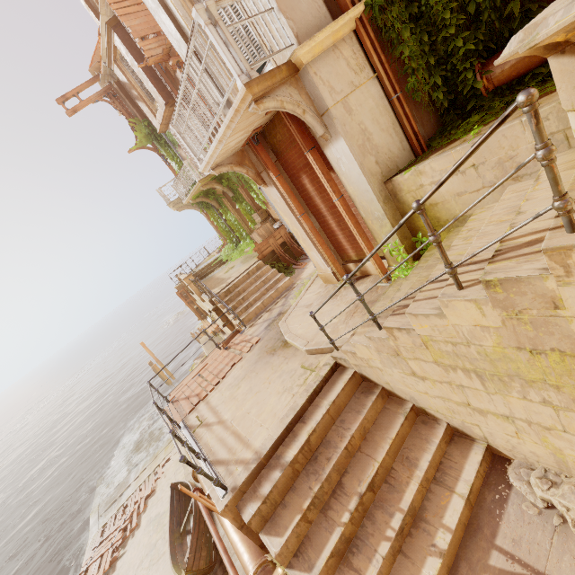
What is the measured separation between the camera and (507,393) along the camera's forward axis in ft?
10.3

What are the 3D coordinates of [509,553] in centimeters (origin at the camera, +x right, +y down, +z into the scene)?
(251, 301, 325)

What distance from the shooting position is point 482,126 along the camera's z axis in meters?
4.19

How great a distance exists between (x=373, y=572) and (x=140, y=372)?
49.5 meters

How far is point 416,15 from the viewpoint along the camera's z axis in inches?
181

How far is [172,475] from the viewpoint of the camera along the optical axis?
15.5 metres

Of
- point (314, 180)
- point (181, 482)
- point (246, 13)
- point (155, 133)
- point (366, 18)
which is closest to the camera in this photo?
point (366, 18)

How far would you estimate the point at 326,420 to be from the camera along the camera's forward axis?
4.95 meters

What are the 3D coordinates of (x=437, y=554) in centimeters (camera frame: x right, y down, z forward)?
(180, 319, 343)

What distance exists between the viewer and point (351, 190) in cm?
556

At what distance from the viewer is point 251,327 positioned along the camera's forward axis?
33.2 ft

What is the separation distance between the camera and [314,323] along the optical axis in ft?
23.2

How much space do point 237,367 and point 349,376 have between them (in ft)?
12.6

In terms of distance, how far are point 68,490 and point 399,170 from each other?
3611 cm

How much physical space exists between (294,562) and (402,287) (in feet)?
13.8

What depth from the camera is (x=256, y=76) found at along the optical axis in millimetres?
4262

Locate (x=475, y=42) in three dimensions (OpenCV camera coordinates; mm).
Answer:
(3030, -3942, 4629)

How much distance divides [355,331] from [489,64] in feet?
15.7

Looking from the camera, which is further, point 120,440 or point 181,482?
point 120,440

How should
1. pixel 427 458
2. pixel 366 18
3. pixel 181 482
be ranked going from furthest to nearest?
1. pixel 181 482
2. pixel 366 18
3. pixel 427 458

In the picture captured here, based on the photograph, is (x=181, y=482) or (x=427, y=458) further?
(x=181, y=482)

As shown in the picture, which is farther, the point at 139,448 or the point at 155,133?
the point at 139,448

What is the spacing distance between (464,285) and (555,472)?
2745mm
